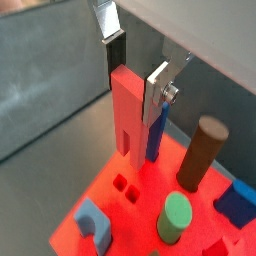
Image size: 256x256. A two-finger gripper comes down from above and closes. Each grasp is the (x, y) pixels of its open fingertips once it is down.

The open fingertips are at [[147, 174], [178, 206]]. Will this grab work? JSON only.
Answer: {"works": false, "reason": "finger_hits_object"}

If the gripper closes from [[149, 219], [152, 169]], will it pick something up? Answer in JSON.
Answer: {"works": false, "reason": "slips"}

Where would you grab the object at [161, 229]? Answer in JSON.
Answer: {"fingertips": [[155, 202], [189, 241]]}

